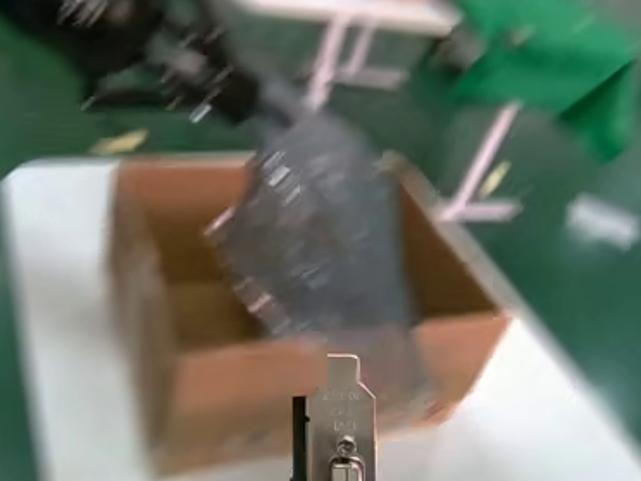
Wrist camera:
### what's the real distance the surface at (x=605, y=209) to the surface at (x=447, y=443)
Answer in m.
About 2.230m

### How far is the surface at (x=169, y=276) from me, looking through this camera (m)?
About 0.736m

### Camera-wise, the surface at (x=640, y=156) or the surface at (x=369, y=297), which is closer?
The surface at (x=369, y=297)

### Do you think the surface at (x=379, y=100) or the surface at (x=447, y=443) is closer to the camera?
The surface at (x=447, y=443)

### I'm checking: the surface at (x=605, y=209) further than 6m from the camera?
No

